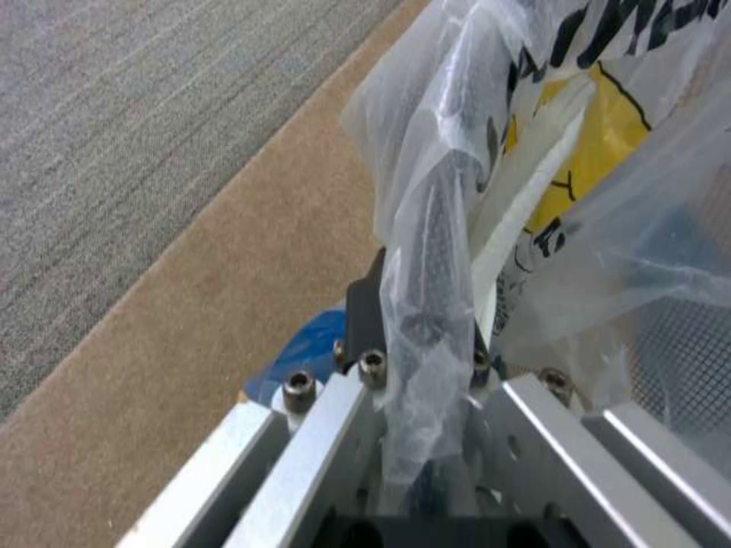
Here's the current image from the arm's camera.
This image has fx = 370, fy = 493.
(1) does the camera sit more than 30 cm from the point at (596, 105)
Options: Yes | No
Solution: No
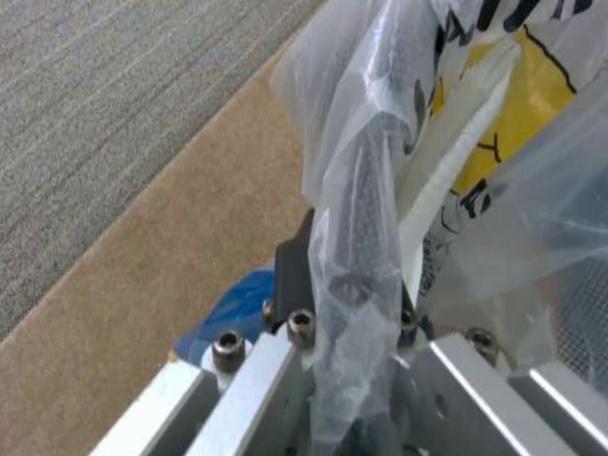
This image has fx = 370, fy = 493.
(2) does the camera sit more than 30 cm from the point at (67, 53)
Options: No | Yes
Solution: Yes
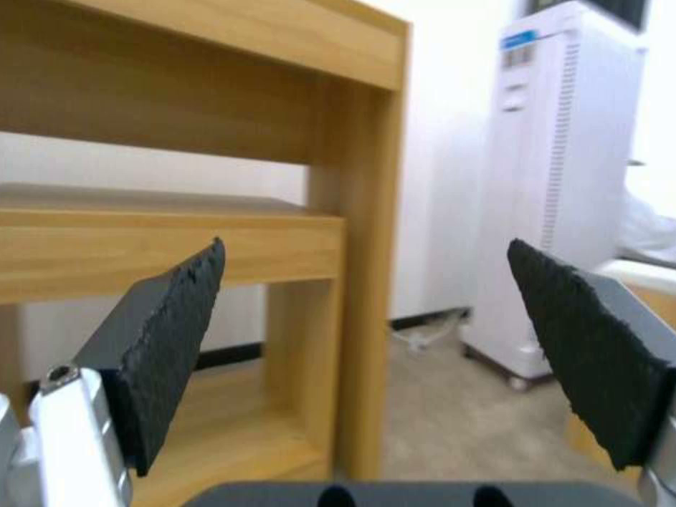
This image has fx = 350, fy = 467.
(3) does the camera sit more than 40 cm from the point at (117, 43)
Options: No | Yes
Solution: Yes
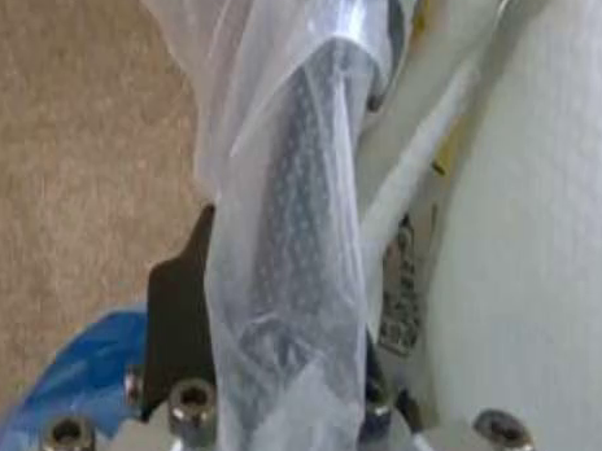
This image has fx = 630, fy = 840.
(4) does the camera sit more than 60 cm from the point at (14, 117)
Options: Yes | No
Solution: No
